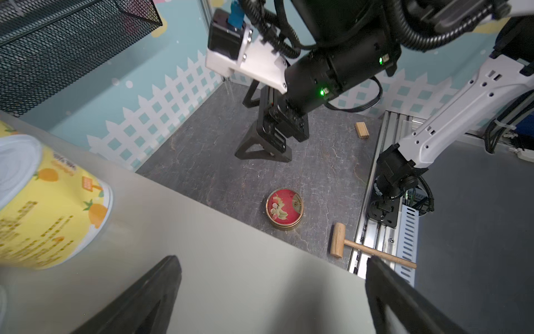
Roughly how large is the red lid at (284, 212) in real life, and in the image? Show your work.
Actual span ≈ 10.3 cm
Edges: (284, 188), (284, 230)
Apparent span = 230 - 188 = 42 px
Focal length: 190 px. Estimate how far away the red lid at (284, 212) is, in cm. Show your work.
Depth = focal length · actual span / apparent span = 190 · 10.3 / 42 = 46.6 cm
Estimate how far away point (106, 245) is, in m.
0.150
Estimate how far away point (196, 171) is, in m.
0.623
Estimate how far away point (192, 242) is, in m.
0.145
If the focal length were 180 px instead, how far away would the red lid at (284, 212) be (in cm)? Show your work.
Depth = focal length · actual span / apparent span = 180 · 10.3 / 42 = 44.1 cm
